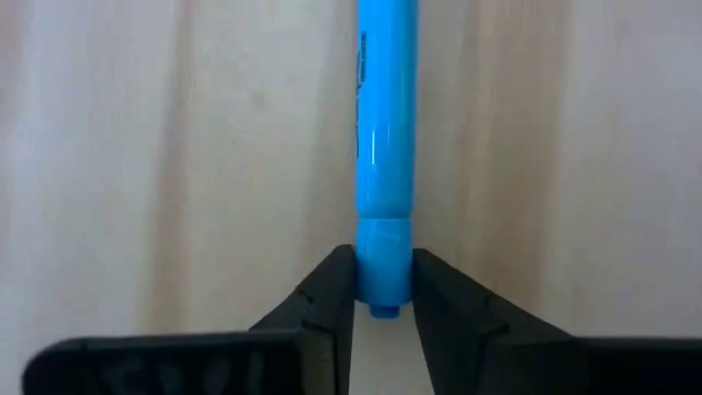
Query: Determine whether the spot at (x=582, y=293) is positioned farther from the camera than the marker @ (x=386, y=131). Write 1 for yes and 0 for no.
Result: 1
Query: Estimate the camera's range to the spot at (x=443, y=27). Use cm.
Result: The spot at (x=443, y=27) sits about 11.1 centimeters away.
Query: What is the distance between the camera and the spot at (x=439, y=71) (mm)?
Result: Maybe 111 millimeters.
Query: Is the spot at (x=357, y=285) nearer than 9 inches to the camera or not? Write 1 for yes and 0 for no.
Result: 1
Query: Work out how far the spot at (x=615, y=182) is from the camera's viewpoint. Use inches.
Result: It's roughly 4.5 inches from the lens.
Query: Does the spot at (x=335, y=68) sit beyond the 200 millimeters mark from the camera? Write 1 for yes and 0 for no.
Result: 0
